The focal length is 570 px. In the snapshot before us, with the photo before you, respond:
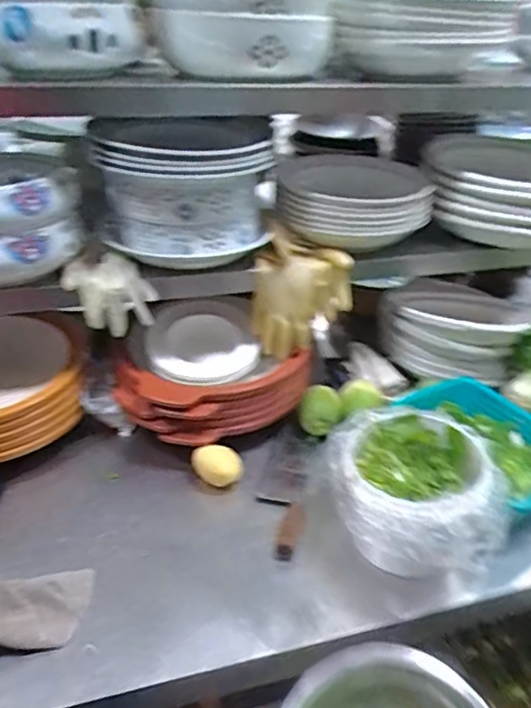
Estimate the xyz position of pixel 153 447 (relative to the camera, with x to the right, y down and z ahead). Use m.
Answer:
(-0.210, 0.176, 1.062)

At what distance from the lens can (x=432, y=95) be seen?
4.424 ft

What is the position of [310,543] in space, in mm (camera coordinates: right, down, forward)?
(70, 294, 878)

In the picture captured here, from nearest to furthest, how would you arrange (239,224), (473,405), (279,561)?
1. (279,561)
2. (239,224)
3. (473,405)

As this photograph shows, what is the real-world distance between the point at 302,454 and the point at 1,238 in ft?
2.012

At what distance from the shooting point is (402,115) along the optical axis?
1.393 meters

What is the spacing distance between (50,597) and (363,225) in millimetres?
820

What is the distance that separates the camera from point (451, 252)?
118.0 centimetres

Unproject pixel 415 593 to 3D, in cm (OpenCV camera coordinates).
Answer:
(21.9, 34.9, 82.3)

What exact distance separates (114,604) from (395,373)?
0.706 metres

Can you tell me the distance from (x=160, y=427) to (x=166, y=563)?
249mm

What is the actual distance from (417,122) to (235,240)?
740 millimetres

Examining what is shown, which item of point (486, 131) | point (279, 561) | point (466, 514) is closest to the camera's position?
point (466, 514)

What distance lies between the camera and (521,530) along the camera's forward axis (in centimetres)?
91.2

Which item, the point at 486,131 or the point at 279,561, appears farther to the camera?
the point at 486,131

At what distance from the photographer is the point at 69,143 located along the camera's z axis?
108.0cm

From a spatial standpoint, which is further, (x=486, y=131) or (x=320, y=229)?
(x=486, y=131)

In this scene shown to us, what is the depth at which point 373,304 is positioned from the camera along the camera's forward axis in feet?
4.756

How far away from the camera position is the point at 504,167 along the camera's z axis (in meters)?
1.550

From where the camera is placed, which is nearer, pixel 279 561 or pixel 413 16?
pixel 279 561

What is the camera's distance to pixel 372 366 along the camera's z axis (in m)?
1.194

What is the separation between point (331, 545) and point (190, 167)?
24.52 inches

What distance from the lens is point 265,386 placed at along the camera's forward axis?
1.009m
